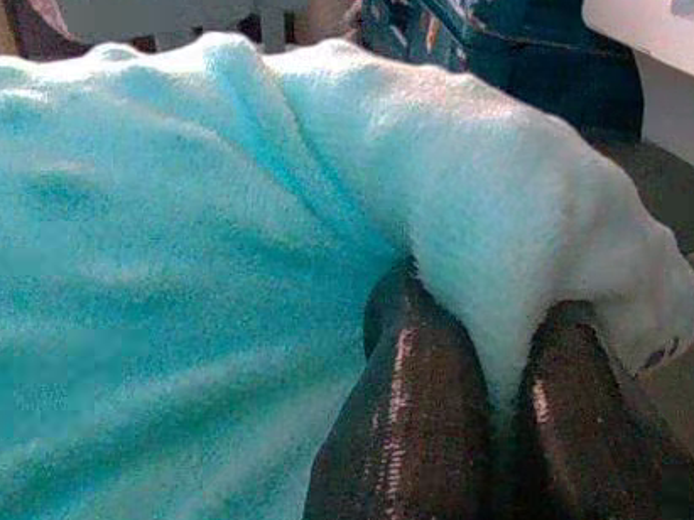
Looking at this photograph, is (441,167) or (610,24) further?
(610,24)

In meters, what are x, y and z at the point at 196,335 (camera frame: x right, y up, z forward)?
(-0.021, -0.011, 0.102)

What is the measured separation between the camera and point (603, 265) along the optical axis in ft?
0.27

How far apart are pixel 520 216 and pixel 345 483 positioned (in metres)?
0.03

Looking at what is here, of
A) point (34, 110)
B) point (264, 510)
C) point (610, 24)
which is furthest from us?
point (610, 24)

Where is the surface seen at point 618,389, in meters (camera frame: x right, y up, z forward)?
(0.027, -0.013, 0.065)

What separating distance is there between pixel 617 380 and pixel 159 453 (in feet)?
0.19

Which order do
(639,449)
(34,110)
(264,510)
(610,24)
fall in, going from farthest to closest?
(610,24) → (34,110) → (264,510) → (639,449)

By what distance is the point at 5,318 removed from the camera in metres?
0.10

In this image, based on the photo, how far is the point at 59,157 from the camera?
109 mm

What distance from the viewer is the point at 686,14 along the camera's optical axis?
503 mm

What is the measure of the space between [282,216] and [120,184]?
0.02 metres

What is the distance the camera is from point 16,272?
99 mm

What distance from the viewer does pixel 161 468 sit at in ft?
0.30

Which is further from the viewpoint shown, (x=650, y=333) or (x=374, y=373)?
(x=650, y=333)

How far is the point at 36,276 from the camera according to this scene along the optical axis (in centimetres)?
9.9

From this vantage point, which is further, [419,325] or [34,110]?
[34,110]

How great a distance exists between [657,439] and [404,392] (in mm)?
25

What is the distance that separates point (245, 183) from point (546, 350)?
57mm

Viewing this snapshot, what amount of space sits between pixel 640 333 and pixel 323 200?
0.169 feet

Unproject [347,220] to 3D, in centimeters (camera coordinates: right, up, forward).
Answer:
(0.0, 0.6, 10.6)

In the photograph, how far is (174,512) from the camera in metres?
0.09

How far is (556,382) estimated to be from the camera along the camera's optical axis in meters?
0.07
